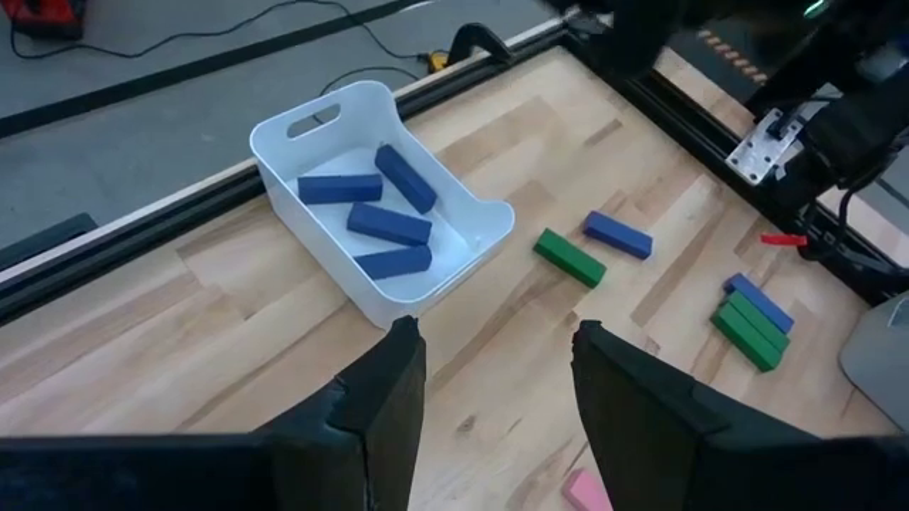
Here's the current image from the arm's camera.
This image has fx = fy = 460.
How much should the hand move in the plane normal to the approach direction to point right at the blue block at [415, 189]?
5.3 centimeters to the left / 3.1 centimeters down.

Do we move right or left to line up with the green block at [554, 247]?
Right.

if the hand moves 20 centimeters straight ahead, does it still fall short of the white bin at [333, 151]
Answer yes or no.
Yes.

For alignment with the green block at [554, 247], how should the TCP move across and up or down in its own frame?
8.5 centimeters to the right / 9.0 centimeters down.

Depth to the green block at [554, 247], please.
46.1 centimeters.

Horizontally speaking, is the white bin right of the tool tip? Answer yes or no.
No.

